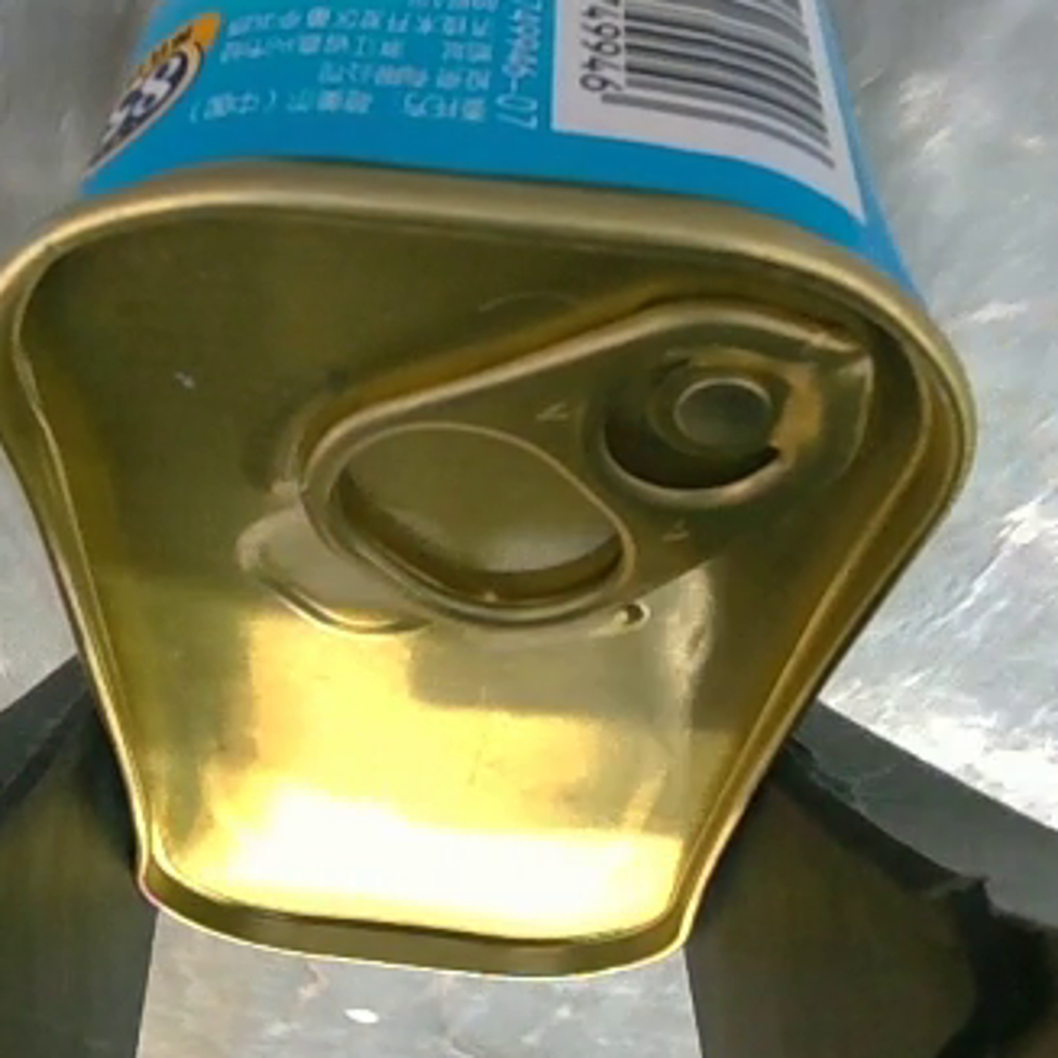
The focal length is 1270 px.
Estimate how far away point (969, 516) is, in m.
0.146
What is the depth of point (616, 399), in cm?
7.4
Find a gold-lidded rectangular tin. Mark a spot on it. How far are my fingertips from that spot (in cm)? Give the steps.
Where the fingertips would meet: at (417, 651), depth ≈ 14.9 cm
Gold-lidded rectangular tin: at (480, 438), depth ≈ 7.7 cm
Ahead = object depth - fingertip depth = 7.7 - 14.9 = -7.2 cm
Right of the fingertips ≈ 0.5 cm
Down from the fingertips ≈ -2.1 cm
Distance = √(ahead² + right² + down²) = √((-7.2)² + 0.5² + (-2.1)²) = 7.5 cm
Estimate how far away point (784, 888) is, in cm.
9.5
